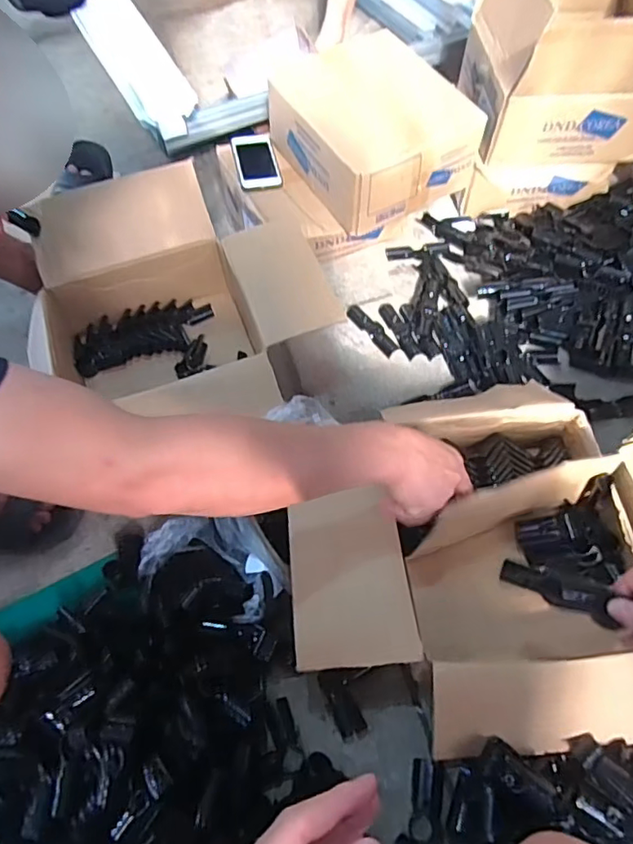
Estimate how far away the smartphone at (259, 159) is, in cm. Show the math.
Edges: (250, 135), (264, 190)
True size parallel to the image plane ≈ 11.2 cm
Apparent size = √((264 - 250)² + (190 - 135)²) = 57 px
Focal length ≈ 570 px
Distance = focal length · true size / apparent size = 570 · 11.2 / 57 = 112.0 cm
